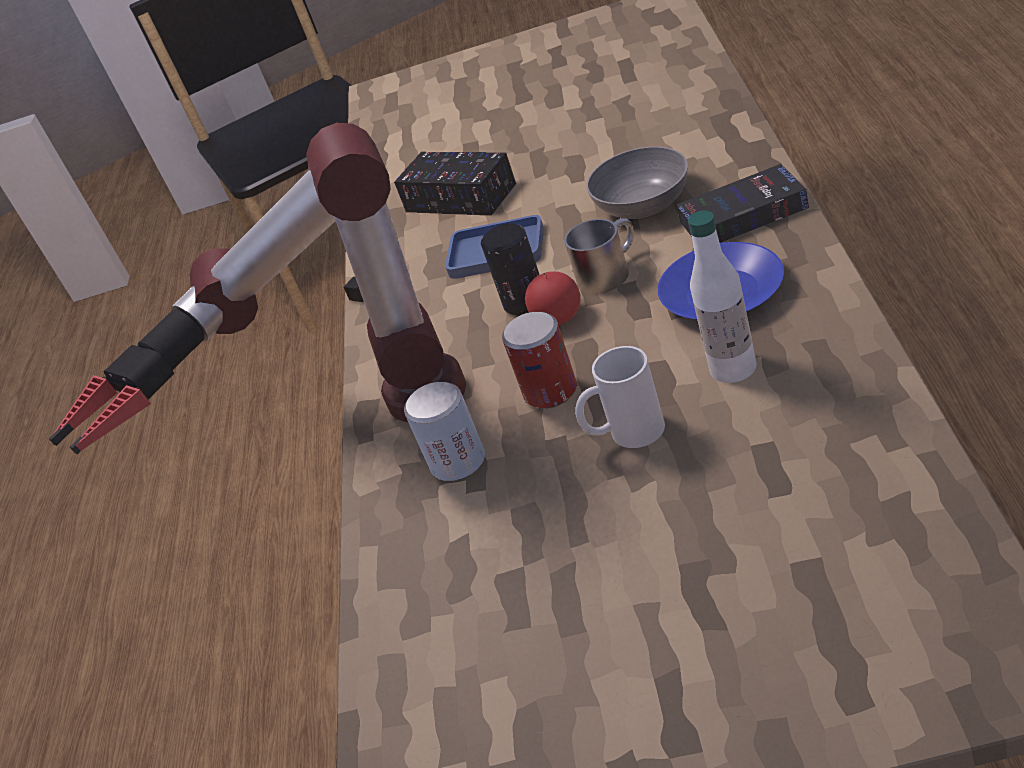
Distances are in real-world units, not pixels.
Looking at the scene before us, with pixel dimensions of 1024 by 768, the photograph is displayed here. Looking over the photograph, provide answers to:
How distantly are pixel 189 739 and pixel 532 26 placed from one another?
2.941 meters

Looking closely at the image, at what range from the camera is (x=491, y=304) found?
180.7cm

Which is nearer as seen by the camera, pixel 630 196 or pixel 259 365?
pixel 630 196

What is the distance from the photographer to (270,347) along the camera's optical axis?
3.257 meters

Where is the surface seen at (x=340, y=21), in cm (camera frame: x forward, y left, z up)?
(465.1, 65.8, 139.1)

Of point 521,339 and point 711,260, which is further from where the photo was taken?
point 521,339

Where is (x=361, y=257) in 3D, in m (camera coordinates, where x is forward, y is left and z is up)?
(1.501, 0.186, 0.157)

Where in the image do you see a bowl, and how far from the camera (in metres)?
[638,182], 1.930 metres

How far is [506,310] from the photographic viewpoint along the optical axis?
1769mm

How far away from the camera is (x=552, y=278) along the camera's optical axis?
1685mm

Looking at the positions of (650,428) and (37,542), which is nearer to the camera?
(650,428)

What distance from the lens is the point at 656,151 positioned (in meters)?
1.912

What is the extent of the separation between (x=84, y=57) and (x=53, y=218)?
995mm

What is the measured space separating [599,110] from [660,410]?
0.865 metres

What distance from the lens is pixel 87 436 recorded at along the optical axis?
1.552 meters

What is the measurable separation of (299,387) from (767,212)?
1.628 metres

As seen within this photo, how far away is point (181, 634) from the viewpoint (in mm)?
2524

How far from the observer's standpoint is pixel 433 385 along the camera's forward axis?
1511mm
